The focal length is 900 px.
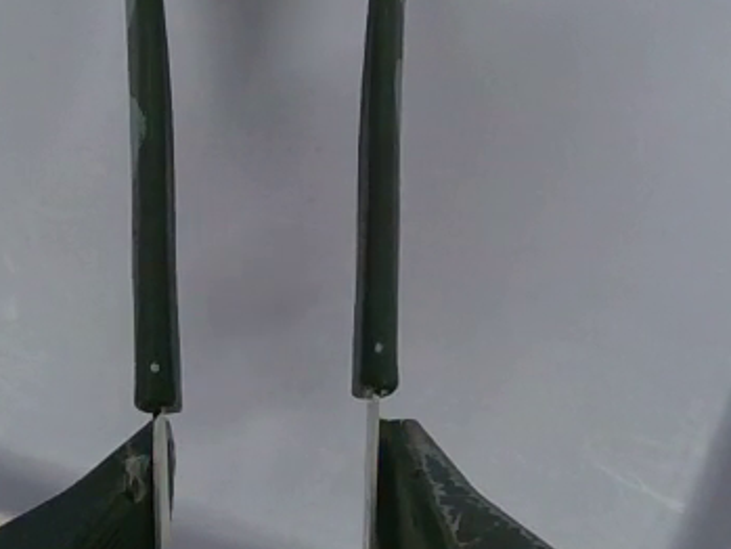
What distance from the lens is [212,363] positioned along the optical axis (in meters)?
0.190

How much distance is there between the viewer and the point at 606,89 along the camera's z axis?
0.646ft

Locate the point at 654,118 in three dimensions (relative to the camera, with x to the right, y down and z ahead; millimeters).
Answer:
(63, -34, 200)

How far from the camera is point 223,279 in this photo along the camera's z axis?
18.8 centimetres

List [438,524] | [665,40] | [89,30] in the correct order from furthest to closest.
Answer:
[665,40], [89,30], [438,524]

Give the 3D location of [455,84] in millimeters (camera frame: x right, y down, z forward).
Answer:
(19, -40, 191)

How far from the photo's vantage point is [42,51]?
0.176 metres

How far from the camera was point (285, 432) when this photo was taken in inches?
7.64

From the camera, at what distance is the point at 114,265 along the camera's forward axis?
18.3cm

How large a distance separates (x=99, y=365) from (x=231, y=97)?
62mm

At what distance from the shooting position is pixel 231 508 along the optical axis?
0.194 metres

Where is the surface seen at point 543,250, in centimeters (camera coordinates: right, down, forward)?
(3.9, -0.5, 19.9)

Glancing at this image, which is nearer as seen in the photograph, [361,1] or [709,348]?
[361,1]

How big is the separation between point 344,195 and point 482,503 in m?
0.092

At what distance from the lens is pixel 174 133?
0.596ft

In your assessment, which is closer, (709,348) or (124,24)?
(124,24)

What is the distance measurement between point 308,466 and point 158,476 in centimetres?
8.1

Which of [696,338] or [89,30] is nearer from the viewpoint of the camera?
[89,30]

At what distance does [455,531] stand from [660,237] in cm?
12.3

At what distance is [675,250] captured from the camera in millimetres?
204

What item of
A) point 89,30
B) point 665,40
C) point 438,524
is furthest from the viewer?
point 665,40

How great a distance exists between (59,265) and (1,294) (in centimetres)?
1.3

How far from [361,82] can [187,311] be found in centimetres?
6.0
